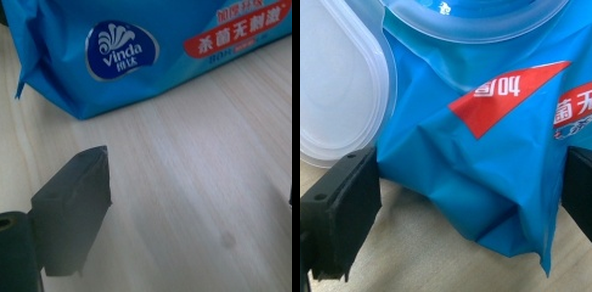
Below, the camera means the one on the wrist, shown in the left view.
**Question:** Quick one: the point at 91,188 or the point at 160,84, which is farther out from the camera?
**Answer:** the point at 160,84

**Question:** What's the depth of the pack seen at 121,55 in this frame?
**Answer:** 129 millimeters

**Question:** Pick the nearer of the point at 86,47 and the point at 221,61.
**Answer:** the point at 86,47

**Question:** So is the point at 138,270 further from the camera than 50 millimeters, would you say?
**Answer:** yes

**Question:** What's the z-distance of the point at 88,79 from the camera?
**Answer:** 132 millimeters

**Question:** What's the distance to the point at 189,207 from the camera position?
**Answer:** 115 millimeters

